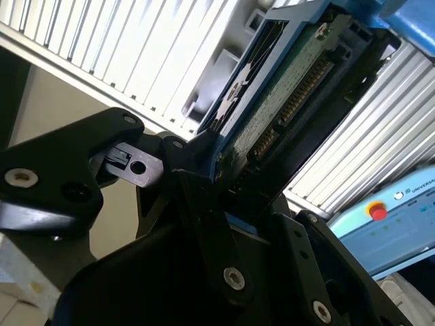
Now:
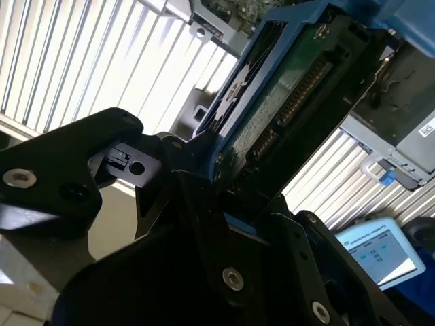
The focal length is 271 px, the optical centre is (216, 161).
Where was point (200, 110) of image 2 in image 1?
[254, 18]
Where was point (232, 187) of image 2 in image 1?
moved
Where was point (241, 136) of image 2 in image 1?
moved
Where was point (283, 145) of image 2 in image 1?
moved
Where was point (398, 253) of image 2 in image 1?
out of view
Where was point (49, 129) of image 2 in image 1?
[71, 54]
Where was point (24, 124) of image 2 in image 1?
[43, 48]
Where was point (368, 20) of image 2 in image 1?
moved
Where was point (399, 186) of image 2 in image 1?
out of view
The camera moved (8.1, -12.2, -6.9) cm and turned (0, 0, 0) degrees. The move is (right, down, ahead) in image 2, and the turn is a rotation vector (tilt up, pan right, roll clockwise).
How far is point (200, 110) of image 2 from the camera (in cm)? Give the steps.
In image 1: (254, 18)
Lens distortion: small
Corrected for the turn = (254, 18) rotated by (0, 0, 0) degrees = (254, 18)
Shift in y = 18 − 110 = -92 px
Pixels from centre = 18 − 161 = -143 px
Depth = (focal length × move down − pixels from centre × move ahead) ÷ shift = (271 × (-12.2) − (-143) × (-6.9)) ÷ (-92) = (-3306.2 − 986.7) ÷ (-92) = -4292.9 ÷ (-92) = 46.7 cm
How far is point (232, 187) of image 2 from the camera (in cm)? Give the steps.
In image 1: it moved, so can't triangulate
Estimated depth ≈ 11.2 cm
